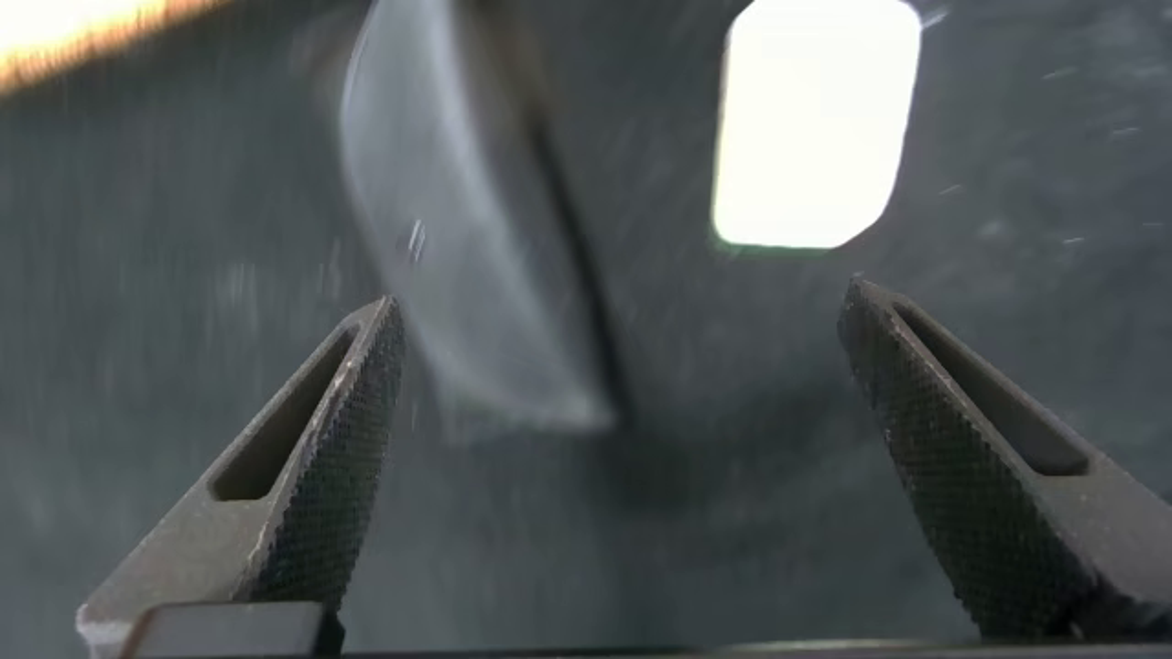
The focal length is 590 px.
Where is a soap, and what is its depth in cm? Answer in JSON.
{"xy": [817, 119], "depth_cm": 22.5}
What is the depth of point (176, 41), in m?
0.214
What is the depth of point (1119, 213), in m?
0.246
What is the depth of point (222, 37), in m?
0.215
